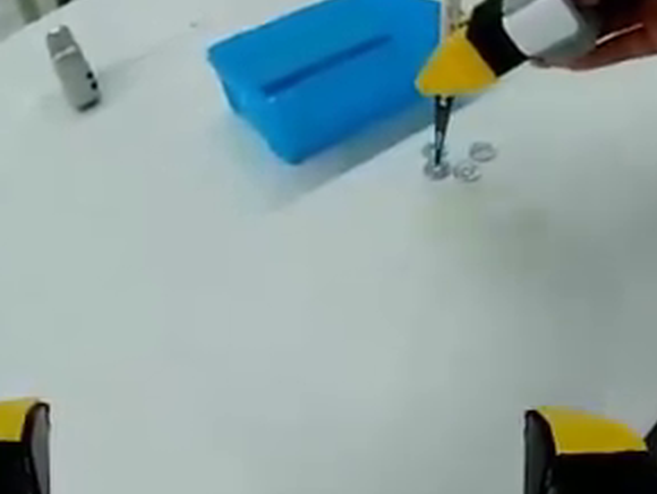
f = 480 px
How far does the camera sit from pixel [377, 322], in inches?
That's 8.8 inches.
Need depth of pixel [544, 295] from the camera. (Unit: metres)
Roughly 0.211 metres from the viewpoint.
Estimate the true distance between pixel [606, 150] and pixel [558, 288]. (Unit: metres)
I'd say 0.114 metres.
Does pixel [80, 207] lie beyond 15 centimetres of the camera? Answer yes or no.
yes
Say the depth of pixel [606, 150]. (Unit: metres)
Maybe 0.263 metres.
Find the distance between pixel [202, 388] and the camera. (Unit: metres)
I'd estimate 0.214 metres.
